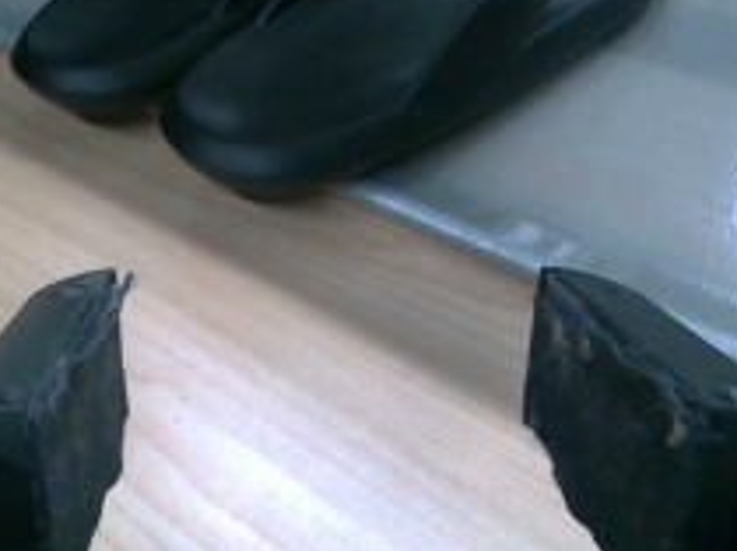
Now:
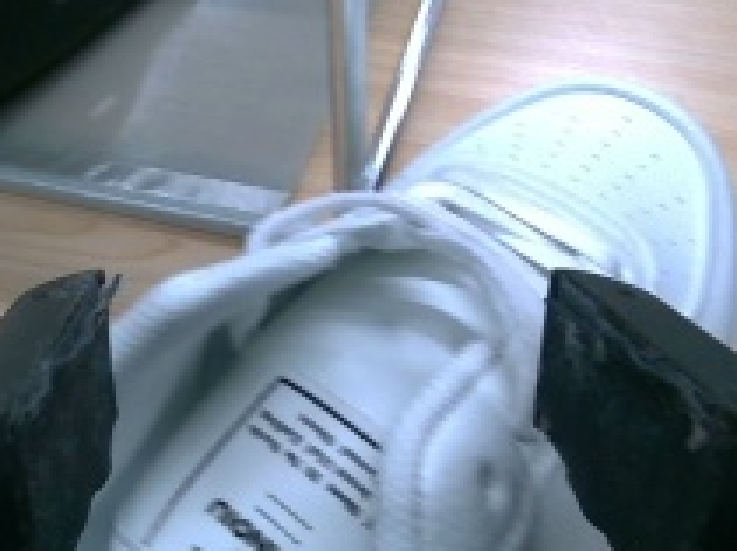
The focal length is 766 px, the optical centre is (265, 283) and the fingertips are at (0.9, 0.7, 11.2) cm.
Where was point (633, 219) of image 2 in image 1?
out of view
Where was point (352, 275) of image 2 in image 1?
out of view
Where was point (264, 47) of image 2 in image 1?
out of view
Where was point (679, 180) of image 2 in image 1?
out of view
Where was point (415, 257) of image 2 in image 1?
out of view
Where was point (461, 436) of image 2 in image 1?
out of view
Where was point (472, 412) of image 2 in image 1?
out of view
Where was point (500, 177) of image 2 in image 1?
out of view
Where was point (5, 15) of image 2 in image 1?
[474, 52]
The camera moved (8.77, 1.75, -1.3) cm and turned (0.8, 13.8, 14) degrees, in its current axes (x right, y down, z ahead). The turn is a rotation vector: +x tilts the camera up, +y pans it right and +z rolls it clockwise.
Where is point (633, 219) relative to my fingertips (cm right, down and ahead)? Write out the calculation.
Same point in image 1: out of view, so can't triangulate
Estimated depth ≈ 17.7 cm
Right of the camera = (x − centre x) × depth ÷ focal length = (633 − 265) × 17.7 ÷ 766 = 8.5 cm
Down from the camera = (y − centre y) × depth ÷ focal length = (219 − 283) × 17.7 ÷ 766 = -1.5 cm
From the fingertips = (right, down, depth) − fingertips = (8.5, -1.5, 17.7) − (0.9, 0.7, 11.2) = (7.6, -2.2, 6.5) cm
Between the fingers? no
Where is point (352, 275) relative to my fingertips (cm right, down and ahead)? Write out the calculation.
Same point in image 1: out of view, so can't triangulate
Estimated depth ≈ 12.9 cm
Right of the camera = (x − centre x) × depth ÷ focal length = (352 − 265) × 12.9 ÷ 766 = 1.5 cm
Down from the camera = (y − centre y) × depth ÷ focal length = (275 − 283) × 12.9 ÷ 766 = -0.1 cm
From the fingertips = (right, down, depth) − fingertips = (1.5, -0.1, 12.9) − (0.9, 0.7, 11.2) = (0.6, -0.8, 1.7) cm
Between the fingers? no
